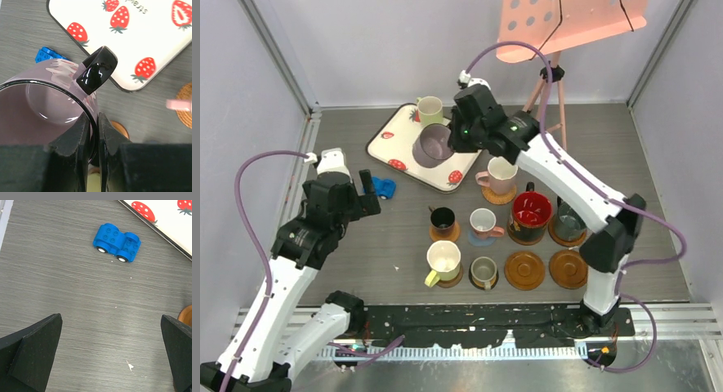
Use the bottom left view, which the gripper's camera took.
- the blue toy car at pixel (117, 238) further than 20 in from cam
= No
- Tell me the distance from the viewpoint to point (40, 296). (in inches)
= 15.0
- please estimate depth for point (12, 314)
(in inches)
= 14.9
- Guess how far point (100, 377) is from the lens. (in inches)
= 14.0
